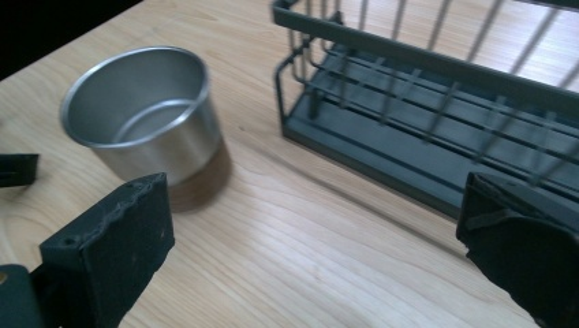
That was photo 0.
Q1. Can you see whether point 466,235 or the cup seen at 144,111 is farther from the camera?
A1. the cup seen at 144,111

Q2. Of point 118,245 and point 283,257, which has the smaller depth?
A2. point 118,245

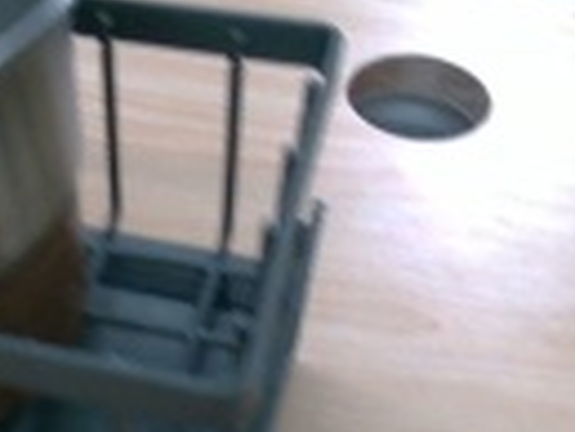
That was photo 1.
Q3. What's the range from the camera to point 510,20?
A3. 0.392 metres

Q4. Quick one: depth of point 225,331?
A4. 0.221 metres

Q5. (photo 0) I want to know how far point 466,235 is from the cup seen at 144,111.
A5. 0.197 metres

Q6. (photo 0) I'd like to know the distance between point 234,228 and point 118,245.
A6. 0.136 metres

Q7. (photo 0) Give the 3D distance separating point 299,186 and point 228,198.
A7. 0.051 metres

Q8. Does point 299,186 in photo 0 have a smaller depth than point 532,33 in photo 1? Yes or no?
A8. yes

